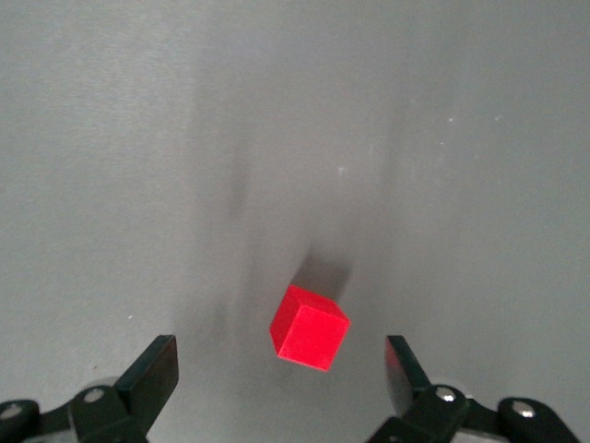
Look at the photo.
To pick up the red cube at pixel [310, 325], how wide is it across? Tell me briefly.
About 1.8 in, judging by the image.
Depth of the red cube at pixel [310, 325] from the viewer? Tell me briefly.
Close to 8.1 in.
